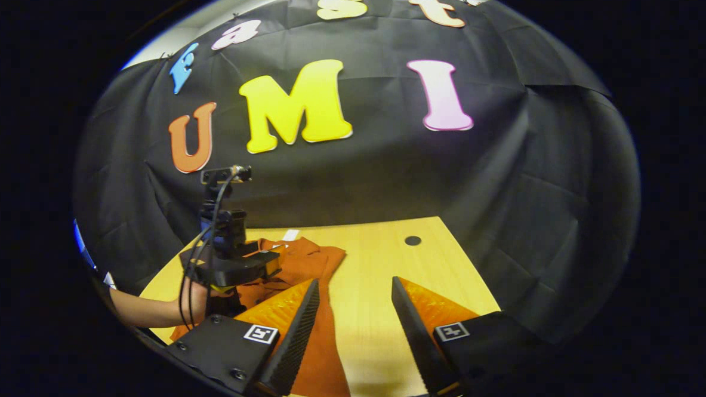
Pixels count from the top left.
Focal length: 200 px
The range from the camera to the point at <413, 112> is 20.7 in.
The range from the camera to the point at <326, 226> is 29.3 in.
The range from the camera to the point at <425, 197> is 26.5 in.
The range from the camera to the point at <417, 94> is 19.8 in.
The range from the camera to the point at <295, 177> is 24.3 in.
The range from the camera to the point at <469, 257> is 30.4 in.
